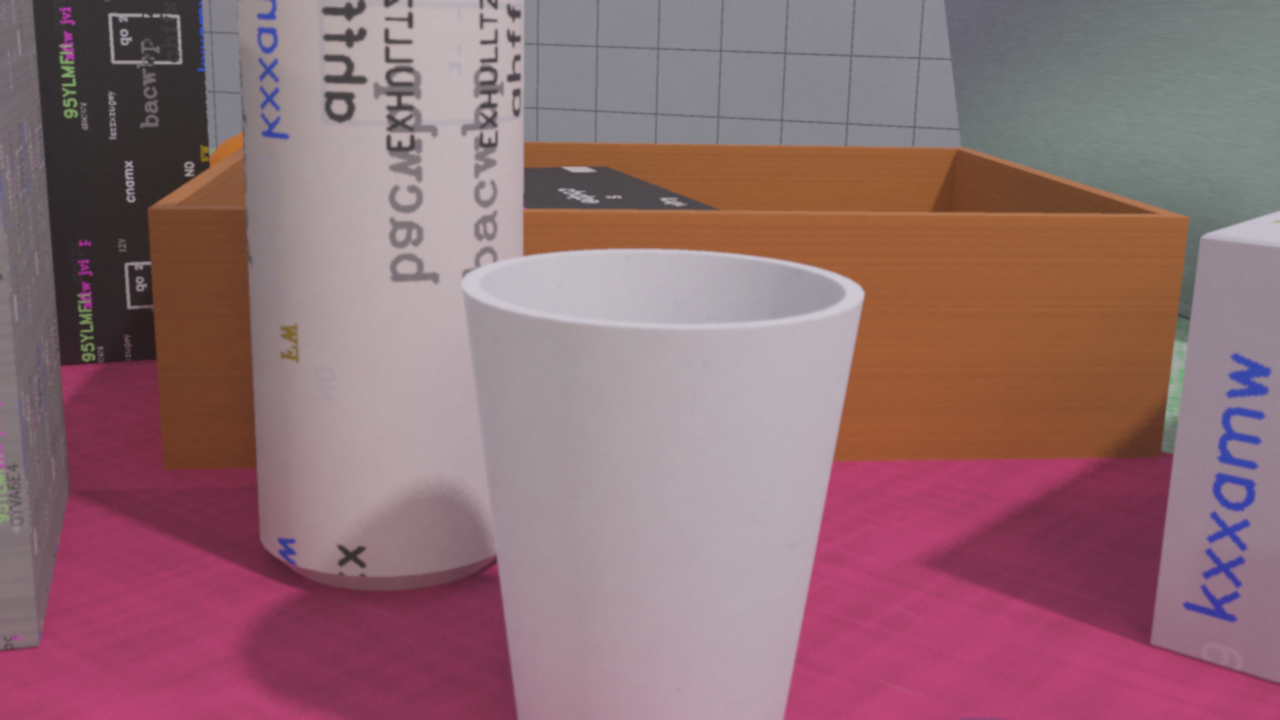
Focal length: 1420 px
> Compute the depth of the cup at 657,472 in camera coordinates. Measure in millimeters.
222
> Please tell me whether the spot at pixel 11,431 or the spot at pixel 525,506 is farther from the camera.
spot at pixel 11,431
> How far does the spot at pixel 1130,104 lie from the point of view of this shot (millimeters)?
646
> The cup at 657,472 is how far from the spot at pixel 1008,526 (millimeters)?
186
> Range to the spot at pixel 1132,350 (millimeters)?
432
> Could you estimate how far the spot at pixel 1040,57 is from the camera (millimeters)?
722
